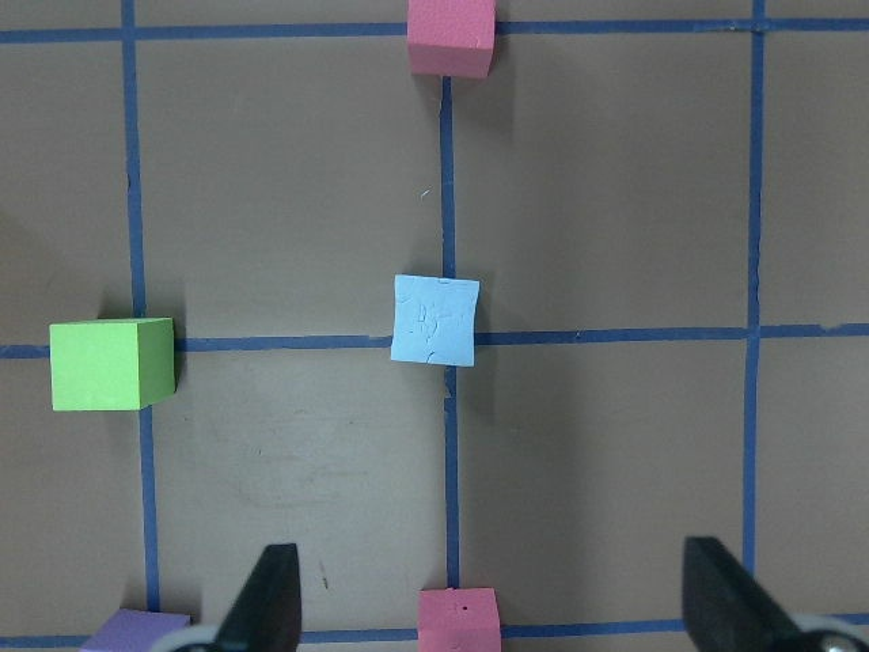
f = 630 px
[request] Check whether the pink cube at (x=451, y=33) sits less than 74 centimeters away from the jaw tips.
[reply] Yes.
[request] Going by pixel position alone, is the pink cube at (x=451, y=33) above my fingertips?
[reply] Yes.
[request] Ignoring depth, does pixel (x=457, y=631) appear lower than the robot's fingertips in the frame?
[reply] Yes.
